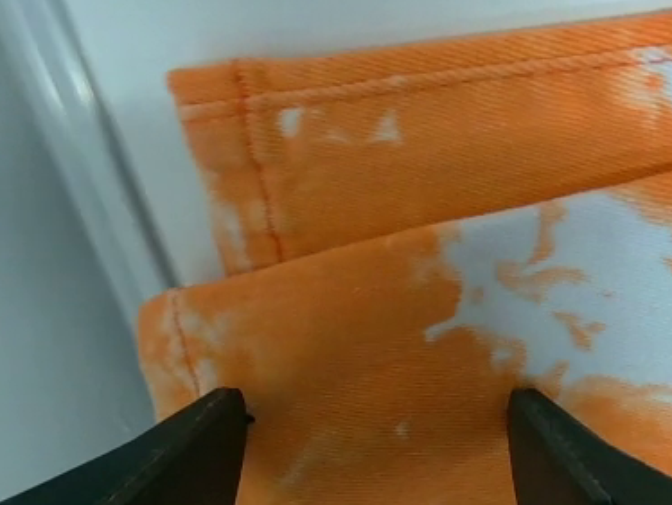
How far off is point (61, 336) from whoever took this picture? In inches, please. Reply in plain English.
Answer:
Relative to the camera, point (61, 336) sits at a depth of 9.9 inches.
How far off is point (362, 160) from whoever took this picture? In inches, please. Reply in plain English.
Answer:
Relative to the camera, point (362, 160) sits at a depth of 4.9 inches.
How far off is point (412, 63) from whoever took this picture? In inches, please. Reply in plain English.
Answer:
Relative to the camera, point (412, 63) sits at a depth of 4.6 inches.
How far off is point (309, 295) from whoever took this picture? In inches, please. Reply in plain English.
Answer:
Relative to the camera, point (309, 295) sits at a depth of 5.2 inches.
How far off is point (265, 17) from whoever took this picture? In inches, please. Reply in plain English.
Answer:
Relative to the camera, point (265, 17) sits at a depth of 5.4 inches.
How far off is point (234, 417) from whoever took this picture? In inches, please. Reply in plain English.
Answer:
Relative to the camera, point (234, 417) sits at a depth of 5.5 inches.
